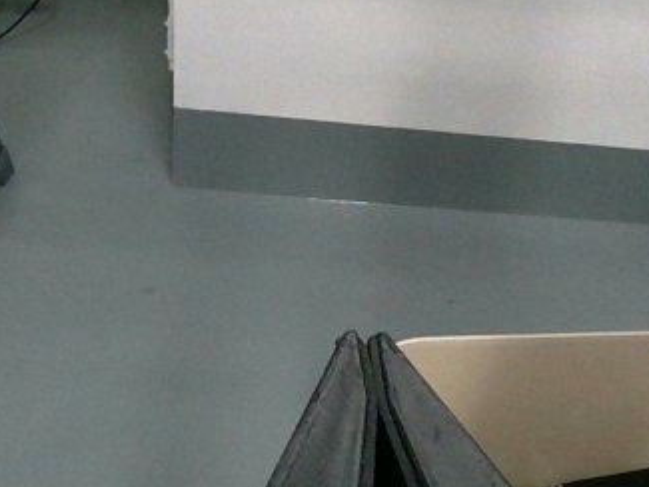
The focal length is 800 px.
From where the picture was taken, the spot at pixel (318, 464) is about 75mm away.
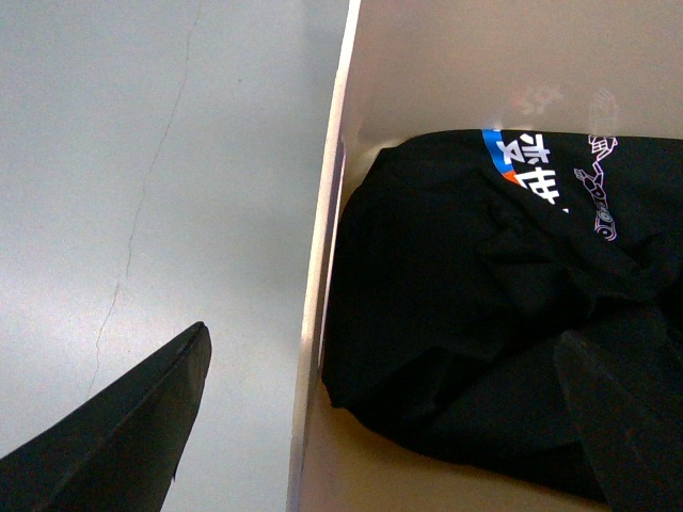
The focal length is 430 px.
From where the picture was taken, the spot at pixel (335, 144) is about 104mm away.
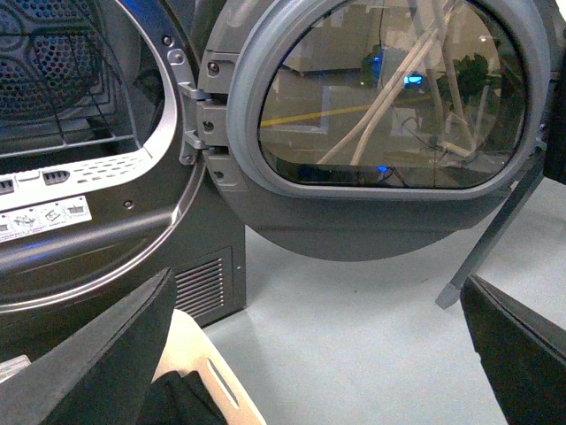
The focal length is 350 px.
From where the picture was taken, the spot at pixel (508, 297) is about 85mm away.
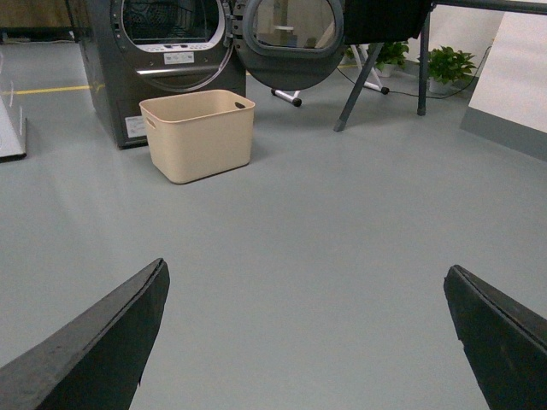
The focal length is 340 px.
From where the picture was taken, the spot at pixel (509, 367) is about 77mm away.
